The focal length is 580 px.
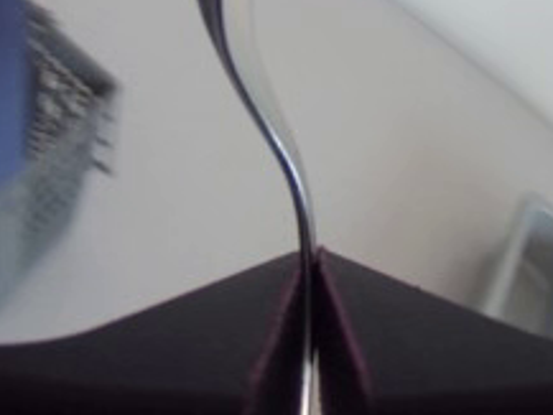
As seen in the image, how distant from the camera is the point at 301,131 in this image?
0.463m

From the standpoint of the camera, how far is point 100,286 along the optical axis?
1.046 feet

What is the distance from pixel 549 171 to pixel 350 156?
0.273m

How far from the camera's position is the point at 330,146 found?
467mm

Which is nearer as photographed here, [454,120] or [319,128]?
[319,128]

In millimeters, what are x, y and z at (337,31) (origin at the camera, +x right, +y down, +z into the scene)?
(62, -180, 574)

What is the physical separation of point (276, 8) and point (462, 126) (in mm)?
225

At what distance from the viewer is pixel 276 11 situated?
547 mm

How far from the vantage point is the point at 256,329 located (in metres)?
0.065

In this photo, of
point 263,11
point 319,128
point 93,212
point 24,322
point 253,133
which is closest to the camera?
point 24,322

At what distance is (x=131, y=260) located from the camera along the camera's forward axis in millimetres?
336

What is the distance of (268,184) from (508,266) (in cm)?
18.1

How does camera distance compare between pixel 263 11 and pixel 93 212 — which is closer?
pixel 93 212

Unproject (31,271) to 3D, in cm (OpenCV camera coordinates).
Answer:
(-13.6, 3.9, 30.4)

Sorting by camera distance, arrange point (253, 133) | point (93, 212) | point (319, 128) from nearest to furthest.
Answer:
point (93, 212), point (253, 133), point (319, 128)

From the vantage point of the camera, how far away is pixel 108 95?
24.5cm

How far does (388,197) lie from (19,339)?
0.985 feet

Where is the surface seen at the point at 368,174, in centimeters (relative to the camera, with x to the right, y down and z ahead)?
(7.5, -2.6, 46.9)

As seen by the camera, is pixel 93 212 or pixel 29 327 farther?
pixel 93 212

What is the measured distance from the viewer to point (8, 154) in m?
0.187

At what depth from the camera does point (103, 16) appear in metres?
0.440

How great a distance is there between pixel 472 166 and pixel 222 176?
0.264 m

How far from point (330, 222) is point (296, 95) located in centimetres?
12.8
